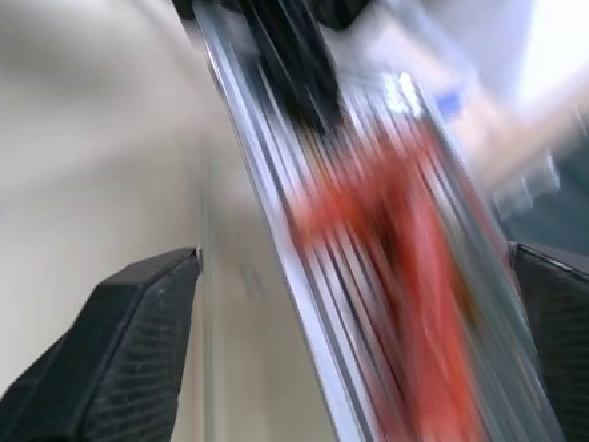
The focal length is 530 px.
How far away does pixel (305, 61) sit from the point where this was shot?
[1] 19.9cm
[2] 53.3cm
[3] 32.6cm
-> 1
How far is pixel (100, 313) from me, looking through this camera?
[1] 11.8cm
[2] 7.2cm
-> 2
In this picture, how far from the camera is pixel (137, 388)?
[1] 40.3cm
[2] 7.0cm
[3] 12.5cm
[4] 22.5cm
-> 2
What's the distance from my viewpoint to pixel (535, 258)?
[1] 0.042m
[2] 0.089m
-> 2
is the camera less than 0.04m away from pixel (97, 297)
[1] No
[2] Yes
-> 1
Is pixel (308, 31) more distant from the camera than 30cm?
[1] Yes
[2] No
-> 2
